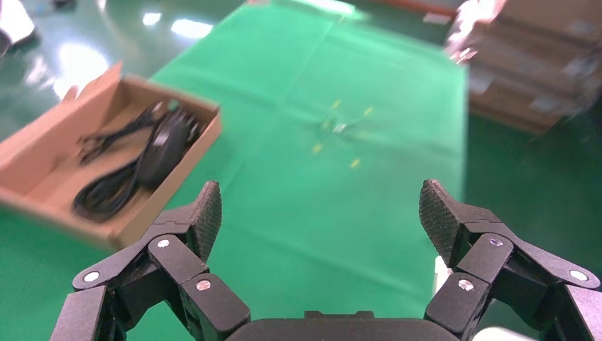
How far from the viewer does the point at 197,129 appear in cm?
47.9

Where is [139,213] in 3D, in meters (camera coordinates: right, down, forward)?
(-0.189, 0.046, 0.357)

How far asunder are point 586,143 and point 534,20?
822 millimetres

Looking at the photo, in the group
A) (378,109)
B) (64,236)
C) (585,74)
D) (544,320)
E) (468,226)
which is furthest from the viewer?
(585,74)

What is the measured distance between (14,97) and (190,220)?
2071mm

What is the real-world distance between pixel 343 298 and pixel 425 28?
2671mm

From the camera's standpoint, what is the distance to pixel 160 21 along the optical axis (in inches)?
83.33

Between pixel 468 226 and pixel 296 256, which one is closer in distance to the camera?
pixel 468 226

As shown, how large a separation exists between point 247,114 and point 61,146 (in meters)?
0.276

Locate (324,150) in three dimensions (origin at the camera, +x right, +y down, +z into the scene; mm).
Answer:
(36, -38, 498)

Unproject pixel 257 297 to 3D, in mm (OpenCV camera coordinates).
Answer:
(-50, 139, 349)

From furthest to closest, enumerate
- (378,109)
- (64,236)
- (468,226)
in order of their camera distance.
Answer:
(378,109) → (64,236) → (468,226)

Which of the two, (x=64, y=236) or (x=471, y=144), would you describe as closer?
(x=64, y=236)

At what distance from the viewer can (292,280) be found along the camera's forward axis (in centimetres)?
36.3

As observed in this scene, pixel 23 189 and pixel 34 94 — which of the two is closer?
pixel 23 189

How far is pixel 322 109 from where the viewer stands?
0.563 metres

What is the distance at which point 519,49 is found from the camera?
144.5cm

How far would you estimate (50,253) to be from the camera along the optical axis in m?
0.358

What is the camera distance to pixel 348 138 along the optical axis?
521 millimetres

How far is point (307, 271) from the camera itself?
0.372 meters

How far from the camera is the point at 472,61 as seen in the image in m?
1.565

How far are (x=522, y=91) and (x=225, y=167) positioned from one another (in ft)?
5.669

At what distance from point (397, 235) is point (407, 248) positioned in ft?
0.069
